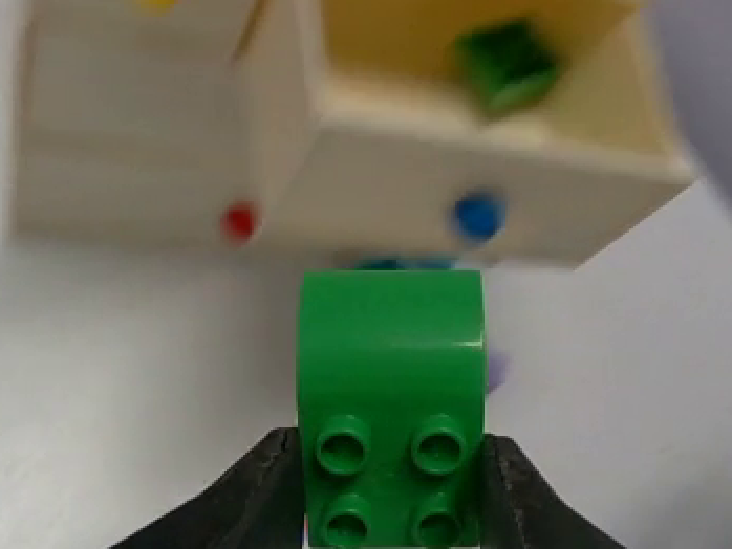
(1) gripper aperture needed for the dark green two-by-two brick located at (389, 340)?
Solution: 0.032 m
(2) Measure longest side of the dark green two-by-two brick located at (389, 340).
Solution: 0.050 m
